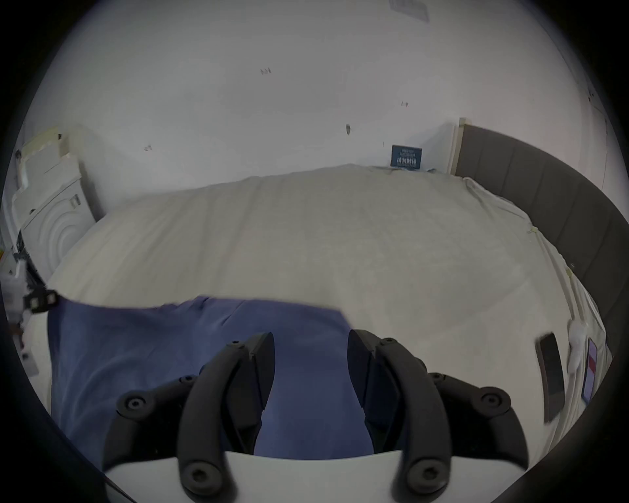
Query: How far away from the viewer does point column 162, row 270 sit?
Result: Roughly 27.5 centimetres.
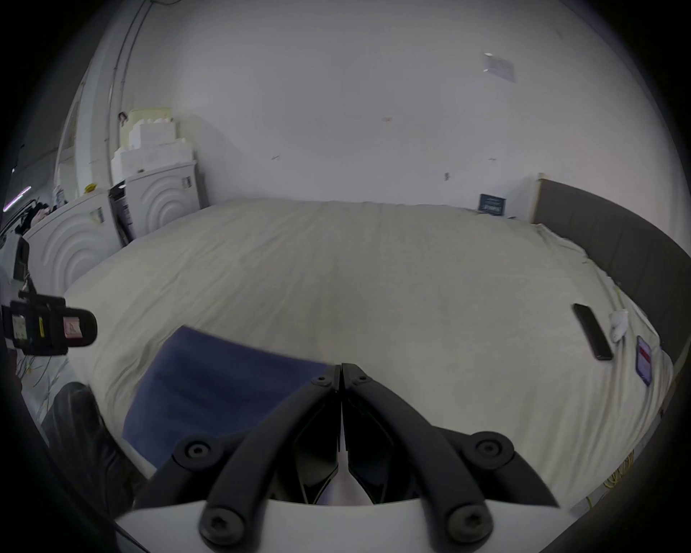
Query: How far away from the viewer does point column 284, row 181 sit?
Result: Roughly 111.8 centimetres.
